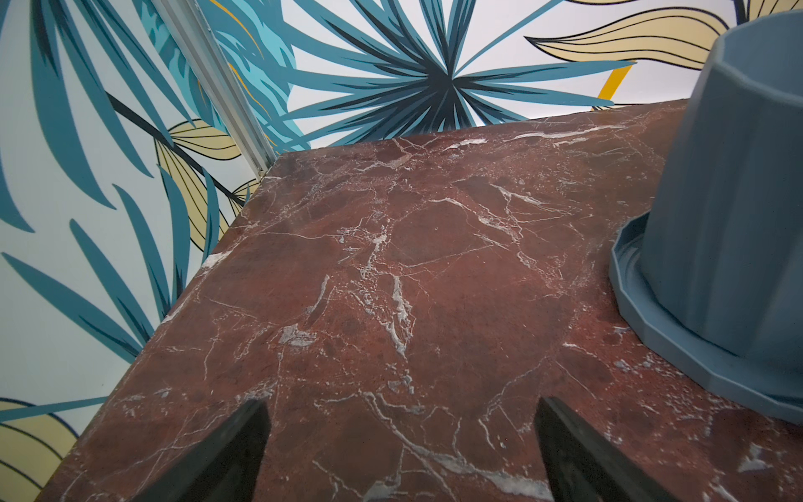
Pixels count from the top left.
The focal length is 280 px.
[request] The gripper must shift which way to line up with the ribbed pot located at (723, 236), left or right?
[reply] Right, as far as I can tell.
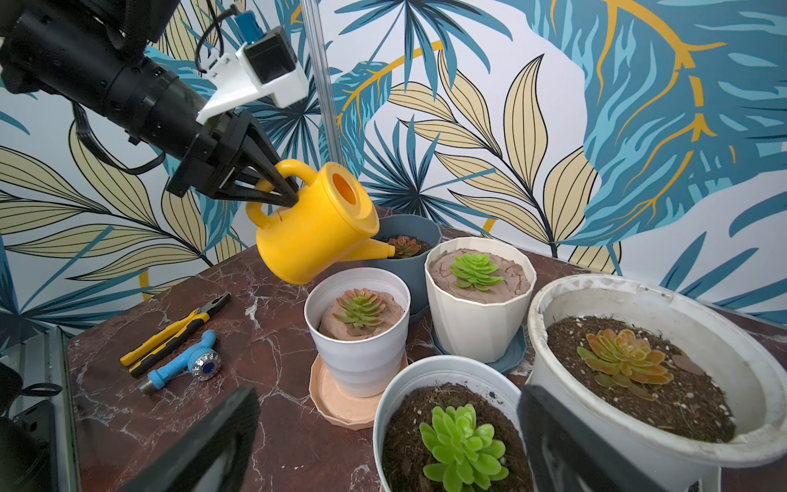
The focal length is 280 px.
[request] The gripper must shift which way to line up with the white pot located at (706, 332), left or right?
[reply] Right, as far as I can tell.
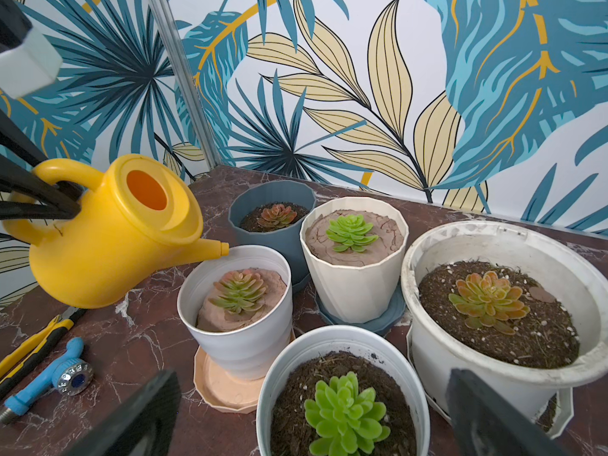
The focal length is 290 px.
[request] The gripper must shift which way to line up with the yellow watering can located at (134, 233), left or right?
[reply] Left, as far as I can tell.
